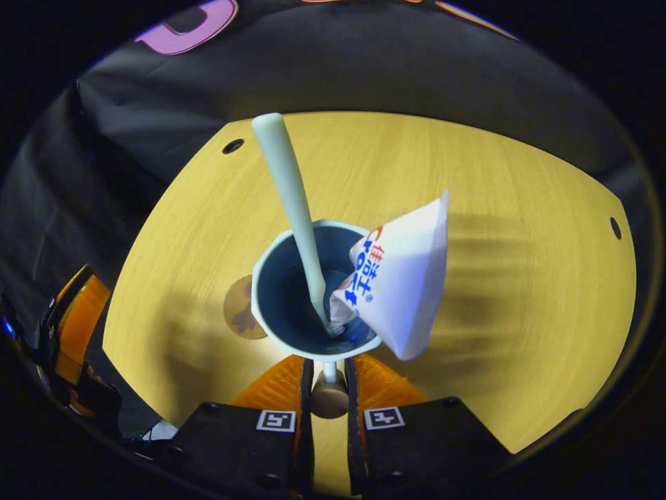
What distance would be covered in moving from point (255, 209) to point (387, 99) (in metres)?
0.332

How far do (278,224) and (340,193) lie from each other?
3.72 inches

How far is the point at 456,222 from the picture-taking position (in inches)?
9.42

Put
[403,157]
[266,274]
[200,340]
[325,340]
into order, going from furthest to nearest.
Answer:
[403,157] → [200,340] → [325,340] → [266,274]

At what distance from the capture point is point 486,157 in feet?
0.902

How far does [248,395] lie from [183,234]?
0.339 meters

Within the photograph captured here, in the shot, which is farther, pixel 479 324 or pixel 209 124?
pixel 209 124

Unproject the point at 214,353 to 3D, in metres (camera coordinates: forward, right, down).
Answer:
(0.222, -0.149, 0.147)

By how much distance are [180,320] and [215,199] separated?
0.231m

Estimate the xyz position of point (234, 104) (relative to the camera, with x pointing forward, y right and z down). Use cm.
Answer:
(36.6, -22.0, -38.2)

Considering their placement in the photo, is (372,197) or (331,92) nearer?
(372,197)

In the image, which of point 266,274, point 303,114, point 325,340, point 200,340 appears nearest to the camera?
point 266,274

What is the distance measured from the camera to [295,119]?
1.333ft

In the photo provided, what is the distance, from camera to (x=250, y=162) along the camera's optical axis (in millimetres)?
364

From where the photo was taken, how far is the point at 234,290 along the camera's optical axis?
0.823ft

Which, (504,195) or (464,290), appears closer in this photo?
(464,290)

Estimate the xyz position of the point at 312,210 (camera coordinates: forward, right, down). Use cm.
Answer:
(28.4, -2.6, -5.8)

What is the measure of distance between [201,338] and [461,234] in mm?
359

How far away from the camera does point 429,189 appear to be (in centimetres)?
26.7

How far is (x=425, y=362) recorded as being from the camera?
7.17 inches

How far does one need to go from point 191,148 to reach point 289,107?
309 millimetres

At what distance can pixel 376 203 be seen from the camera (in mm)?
272

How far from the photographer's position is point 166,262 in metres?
0.300
